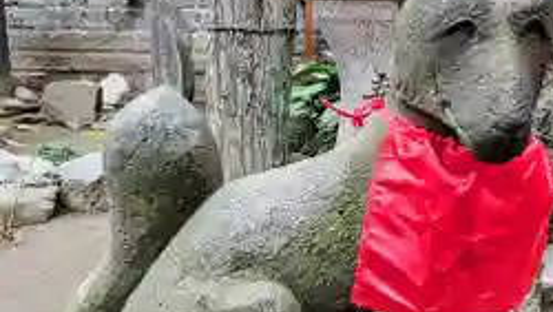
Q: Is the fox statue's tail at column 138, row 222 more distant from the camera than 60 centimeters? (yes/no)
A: yes
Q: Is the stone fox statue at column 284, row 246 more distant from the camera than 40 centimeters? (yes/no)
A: yes
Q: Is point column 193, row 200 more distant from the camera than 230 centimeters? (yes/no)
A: no
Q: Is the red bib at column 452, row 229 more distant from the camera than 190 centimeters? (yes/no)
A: no
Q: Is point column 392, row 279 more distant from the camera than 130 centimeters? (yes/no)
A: no
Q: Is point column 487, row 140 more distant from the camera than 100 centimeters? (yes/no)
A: no
